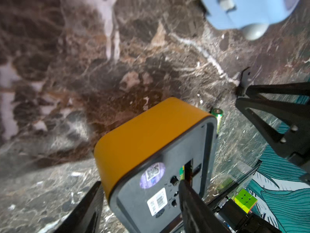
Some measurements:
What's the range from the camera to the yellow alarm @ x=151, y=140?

3.5 inches.

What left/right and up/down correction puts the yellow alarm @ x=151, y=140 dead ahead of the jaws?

Right: 0.3 inches, up: 1.2 inches.

